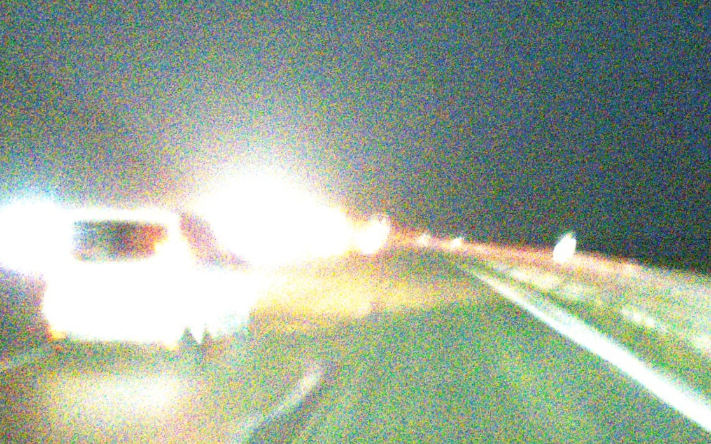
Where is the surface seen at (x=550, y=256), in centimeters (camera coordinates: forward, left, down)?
(2532, -485, 83)

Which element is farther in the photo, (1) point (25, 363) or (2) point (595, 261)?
(2) point (595, 261)

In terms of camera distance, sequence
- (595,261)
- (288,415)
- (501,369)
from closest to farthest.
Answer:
(288,415), (501,369), (595,261)

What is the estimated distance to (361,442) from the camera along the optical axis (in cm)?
768

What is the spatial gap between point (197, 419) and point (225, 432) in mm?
570

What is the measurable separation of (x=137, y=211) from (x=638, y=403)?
18.0ft

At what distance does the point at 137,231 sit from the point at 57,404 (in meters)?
1.87

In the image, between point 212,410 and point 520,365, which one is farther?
point 520,365

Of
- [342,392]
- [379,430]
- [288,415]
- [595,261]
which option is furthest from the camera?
[595,261]

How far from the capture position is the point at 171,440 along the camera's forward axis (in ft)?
25.7

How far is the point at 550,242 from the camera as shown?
2541 centimetres

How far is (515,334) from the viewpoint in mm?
16066

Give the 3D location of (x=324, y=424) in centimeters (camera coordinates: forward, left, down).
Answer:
(814, 23, 152)

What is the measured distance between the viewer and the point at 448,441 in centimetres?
755

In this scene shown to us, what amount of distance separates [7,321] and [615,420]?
6.32 meters

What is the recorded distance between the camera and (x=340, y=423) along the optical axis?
841cm

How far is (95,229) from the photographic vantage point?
11057mm

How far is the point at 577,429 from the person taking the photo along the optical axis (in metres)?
8.07

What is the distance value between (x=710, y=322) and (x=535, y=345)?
273cm

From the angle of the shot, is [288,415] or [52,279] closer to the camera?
[288,415]

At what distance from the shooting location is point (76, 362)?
36.2ft

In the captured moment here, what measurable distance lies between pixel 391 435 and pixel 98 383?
12.6 ft

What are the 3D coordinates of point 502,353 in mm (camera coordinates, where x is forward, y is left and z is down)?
(13486, -1943, 1669)
